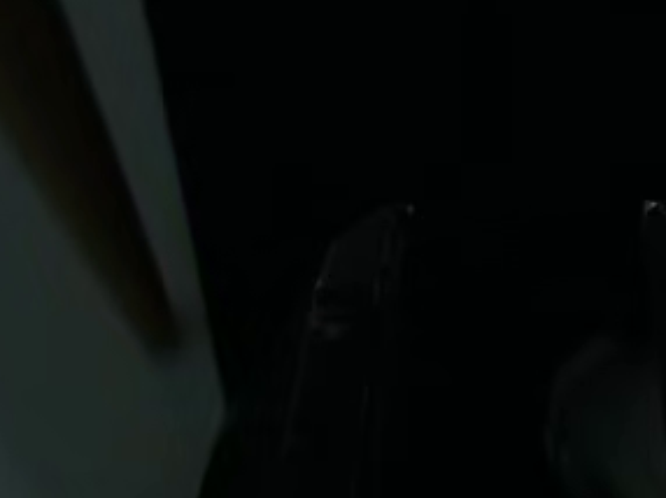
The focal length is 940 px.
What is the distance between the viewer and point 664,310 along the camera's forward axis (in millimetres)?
102

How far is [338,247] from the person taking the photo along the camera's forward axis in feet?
0.317

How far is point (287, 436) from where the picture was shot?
75mm

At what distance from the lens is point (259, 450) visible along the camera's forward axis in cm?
7.5
